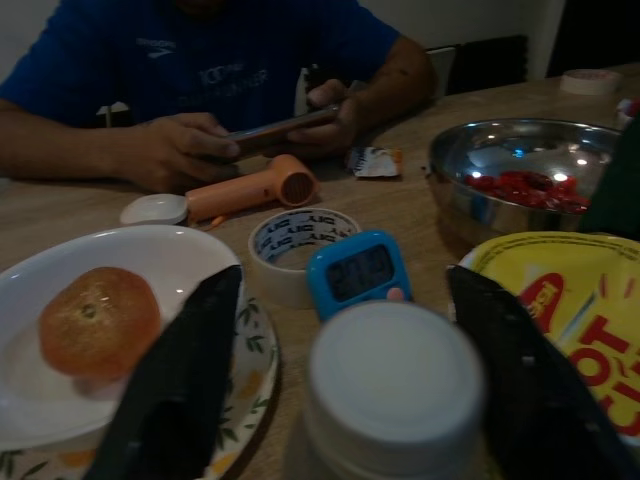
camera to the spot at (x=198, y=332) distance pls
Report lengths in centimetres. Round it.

8cm

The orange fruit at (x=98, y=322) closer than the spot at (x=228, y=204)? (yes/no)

yes

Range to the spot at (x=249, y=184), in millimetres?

395mm

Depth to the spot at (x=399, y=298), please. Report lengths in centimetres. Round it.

27cm

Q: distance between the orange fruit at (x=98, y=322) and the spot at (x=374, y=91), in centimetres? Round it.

46cm

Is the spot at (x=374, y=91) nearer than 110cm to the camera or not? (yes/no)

yes

